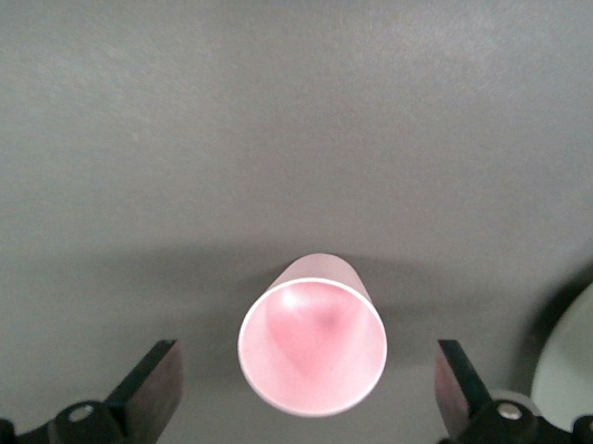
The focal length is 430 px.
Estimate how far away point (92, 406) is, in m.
0.109
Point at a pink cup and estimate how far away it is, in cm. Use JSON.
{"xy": [311, 336], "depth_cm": 29.0}
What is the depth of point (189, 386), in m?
0.316
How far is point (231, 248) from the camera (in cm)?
30.0
